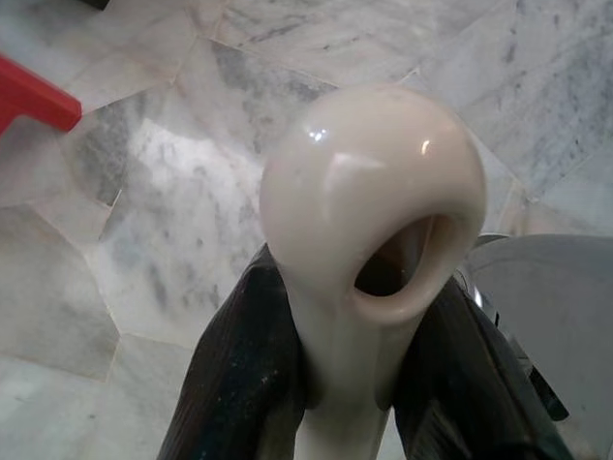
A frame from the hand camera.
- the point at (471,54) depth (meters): 0.71
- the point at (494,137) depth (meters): 0.69
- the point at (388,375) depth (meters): 0.07
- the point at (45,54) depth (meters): 0.79
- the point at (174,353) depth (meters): 0.66
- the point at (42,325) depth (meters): 0.68
